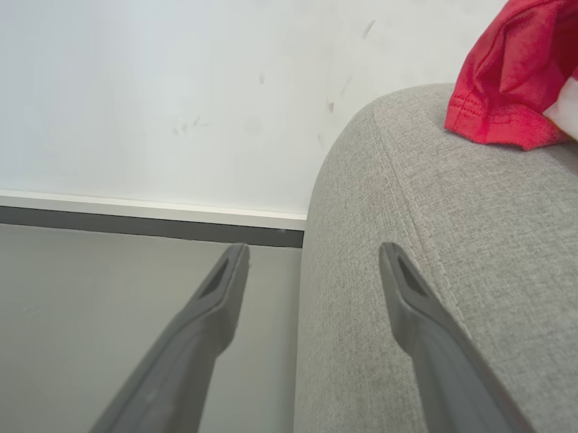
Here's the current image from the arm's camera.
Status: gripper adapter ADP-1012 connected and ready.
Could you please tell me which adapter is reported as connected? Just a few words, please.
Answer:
Adapter ADP-1012
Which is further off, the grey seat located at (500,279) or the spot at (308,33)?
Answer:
the spot at (308,33)
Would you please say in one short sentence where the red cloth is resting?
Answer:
The red cloth is on top of the grey upholstered furniture.
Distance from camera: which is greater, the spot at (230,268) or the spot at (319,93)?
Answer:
the spot at (319,93)
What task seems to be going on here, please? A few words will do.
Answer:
Possibly picking up cloth items
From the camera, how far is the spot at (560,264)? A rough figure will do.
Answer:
4 inches
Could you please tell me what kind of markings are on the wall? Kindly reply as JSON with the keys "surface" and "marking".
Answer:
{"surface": "wall", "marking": "dark scuff marks"}
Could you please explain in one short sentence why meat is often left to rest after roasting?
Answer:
Resting helps the meat keep more of its juices when it is sliced.
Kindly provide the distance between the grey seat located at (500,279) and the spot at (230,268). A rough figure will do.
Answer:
3 inches
